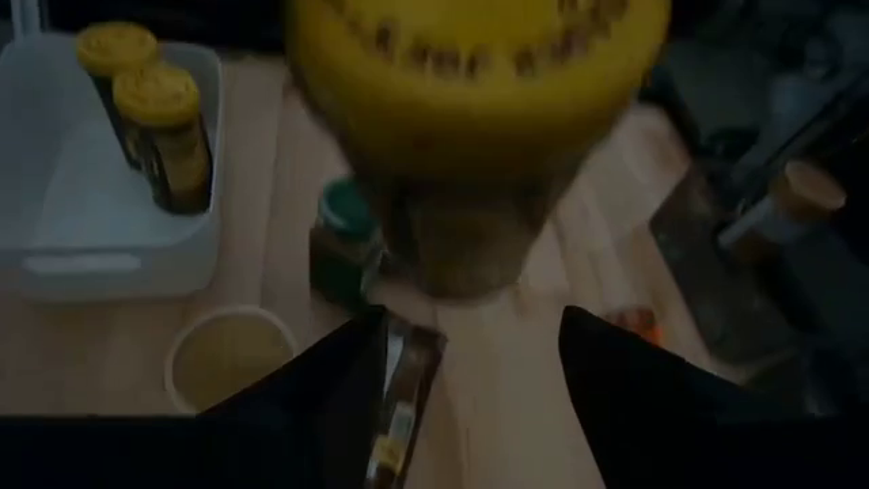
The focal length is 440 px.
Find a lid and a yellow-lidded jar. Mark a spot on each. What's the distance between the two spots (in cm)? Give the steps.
Lid: at (116, 45), depth ≈ 29.8 cm
Yellow-lidded jar: at (155, 90), depth ≈ 28.2 cm
Difference in the image plane ≈ 5.2 cm
Depth difference = 29.8 − 28.2 = 1.6 cm
Distance = √(difference in the image plane² + depth difference²) = √(5.2² + 1.6²) = 5.4 cm
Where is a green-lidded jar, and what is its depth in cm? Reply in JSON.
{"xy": [345, 235], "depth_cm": 27.4}
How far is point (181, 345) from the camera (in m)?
0.20
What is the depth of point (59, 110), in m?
0.36
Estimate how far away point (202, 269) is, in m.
0.31
